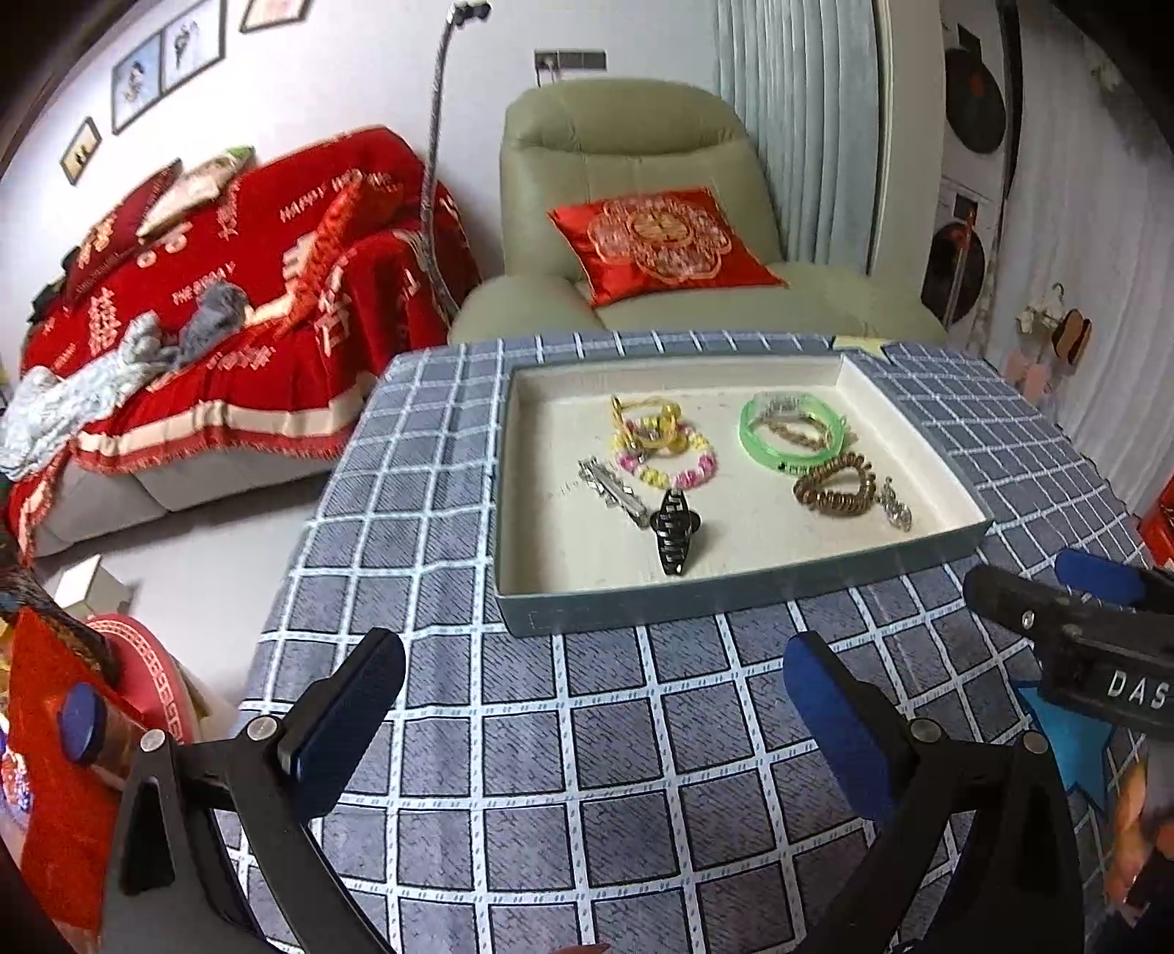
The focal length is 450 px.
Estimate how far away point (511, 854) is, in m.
0.133
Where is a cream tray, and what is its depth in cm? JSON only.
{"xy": [577, 568], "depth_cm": 23.1}
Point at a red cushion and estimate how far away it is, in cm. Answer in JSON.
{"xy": [666, 240], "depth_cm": 82.2}
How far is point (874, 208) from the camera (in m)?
0.868
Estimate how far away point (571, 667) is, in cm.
19.4
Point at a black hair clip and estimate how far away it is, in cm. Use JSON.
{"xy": [674, 525], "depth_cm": 22.3}
